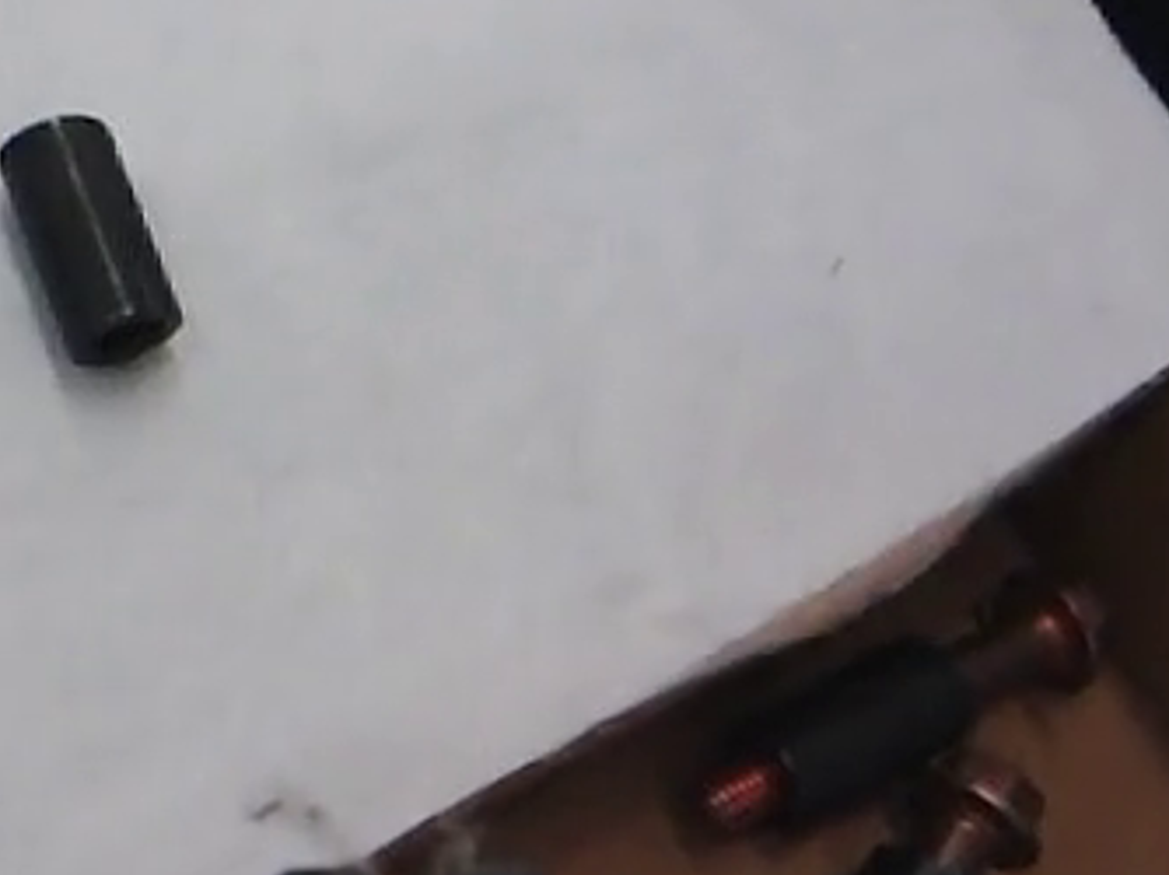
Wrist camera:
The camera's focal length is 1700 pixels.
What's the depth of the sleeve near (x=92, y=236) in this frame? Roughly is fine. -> 0.22 meters, roughly.
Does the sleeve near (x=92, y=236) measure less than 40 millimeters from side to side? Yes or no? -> yes
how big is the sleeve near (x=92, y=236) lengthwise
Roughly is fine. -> Somewhere around 0.03 meters.
